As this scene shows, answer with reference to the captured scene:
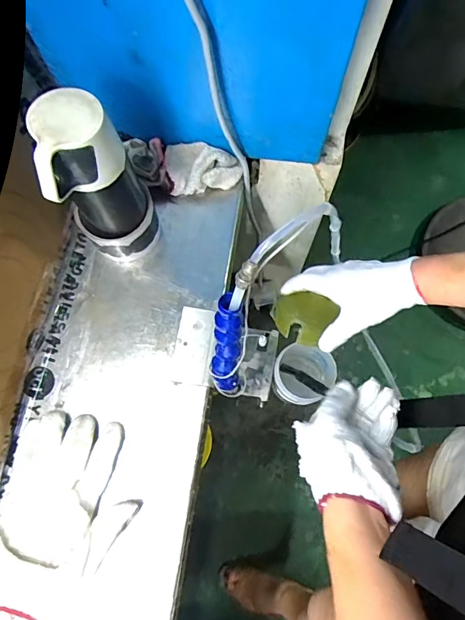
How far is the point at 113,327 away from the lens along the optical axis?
48.7 cm

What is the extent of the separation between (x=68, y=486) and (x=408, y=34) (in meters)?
1.242

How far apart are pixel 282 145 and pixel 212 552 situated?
95.1cm

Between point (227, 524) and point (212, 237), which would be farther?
point (227, 524)

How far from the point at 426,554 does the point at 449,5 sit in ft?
3.874

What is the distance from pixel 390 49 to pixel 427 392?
2.939 feet

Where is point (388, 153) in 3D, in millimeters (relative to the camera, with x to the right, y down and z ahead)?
(480, -482, 1325)

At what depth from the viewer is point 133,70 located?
0.409 meters

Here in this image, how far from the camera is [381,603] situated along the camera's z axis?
0.278 m

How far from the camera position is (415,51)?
3.677 ft

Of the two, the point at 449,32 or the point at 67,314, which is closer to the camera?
the point at 67,314

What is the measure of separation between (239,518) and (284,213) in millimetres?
793

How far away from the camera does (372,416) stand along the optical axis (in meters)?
0.434

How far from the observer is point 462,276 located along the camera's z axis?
0.373 meters

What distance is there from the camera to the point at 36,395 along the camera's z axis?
1.535ft

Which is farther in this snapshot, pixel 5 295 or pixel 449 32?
pixel 449 32

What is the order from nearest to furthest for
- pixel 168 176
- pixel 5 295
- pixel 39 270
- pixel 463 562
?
pixel 463 562 → pixel 5 295 → pixel 39 270 → pixel 168 176

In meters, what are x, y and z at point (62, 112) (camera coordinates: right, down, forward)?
(-0.129, -0.149, 0.325)

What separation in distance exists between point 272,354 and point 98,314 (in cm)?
21.4

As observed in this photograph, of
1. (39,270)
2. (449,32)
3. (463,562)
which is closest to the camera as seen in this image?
(463,562)

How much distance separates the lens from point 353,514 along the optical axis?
33.1 cm

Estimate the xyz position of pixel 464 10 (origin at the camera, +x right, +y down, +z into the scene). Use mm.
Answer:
(540, -700, 1004)

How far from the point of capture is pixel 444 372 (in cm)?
110.6
